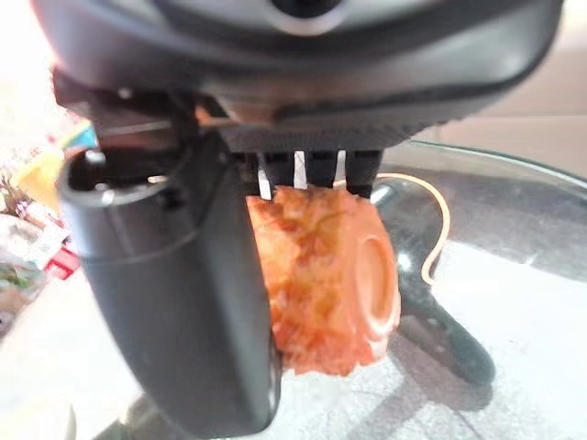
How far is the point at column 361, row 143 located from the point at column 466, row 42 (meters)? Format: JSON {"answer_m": 0.037}
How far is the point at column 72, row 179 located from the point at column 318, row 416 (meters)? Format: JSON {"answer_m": 0.484}
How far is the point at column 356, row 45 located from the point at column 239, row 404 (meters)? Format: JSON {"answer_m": 0.080}
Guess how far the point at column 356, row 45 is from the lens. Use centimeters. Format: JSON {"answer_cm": 4.3}
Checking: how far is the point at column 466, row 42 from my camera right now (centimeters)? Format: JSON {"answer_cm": 4.4}
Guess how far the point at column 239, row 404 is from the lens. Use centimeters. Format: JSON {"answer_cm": 6.8}
